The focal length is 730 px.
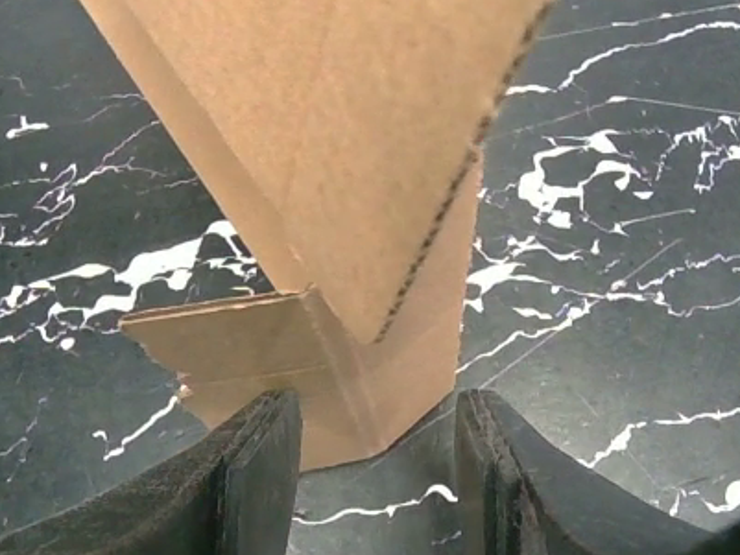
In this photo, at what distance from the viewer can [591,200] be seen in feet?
0.822

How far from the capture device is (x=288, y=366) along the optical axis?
0.480ft

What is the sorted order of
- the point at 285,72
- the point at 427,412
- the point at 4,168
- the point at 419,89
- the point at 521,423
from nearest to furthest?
the point at 419,89, the point at 285,72, the point at 521,423, the point at 427,412, the point at 4,168

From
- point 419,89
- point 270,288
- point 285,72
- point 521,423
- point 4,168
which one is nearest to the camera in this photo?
point 419,89

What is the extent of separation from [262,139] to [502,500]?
0.061m

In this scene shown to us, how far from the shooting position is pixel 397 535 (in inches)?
8.52

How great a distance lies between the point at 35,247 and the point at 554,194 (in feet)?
0.610

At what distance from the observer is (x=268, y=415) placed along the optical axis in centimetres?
13.3

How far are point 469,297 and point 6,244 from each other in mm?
168

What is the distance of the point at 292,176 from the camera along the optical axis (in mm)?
92

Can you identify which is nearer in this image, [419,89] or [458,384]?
[419,89]

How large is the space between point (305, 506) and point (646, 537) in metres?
0.167

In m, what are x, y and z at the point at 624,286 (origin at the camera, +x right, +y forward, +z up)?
(0.085, 0.238, -0.003)

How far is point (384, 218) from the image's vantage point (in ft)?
0.243

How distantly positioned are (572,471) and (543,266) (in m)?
0.154

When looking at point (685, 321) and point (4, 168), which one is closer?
point (685, 321)

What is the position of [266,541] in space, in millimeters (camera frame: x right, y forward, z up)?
(-20, 136, -50)

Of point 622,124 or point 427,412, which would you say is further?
point 622,124

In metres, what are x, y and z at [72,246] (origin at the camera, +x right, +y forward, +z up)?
(-0.106, 0.267, 0.011)

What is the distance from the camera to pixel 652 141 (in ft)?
0.841

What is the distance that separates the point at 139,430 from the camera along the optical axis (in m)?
0.238

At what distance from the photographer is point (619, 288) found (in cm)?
23.8

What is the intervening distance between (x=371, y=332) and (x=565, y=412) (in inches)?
6.17
